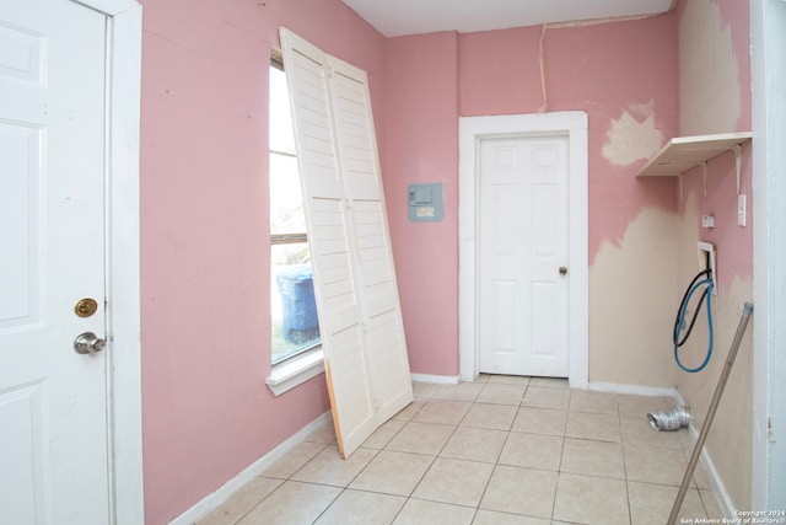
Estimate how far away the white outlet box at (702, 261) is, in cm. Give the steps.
Edge pixels: (708, 242), (713, 294)
Actual span ≈ 26.0 cm
Span in pixels = √((713 − 708)² + (294 − 242)²) = 52 px
Focal length ≈ 540 px
Depth = focal length × actual span ÷ span in pixels = 540 × 26.0 ÷ 52 = 270.0 cm
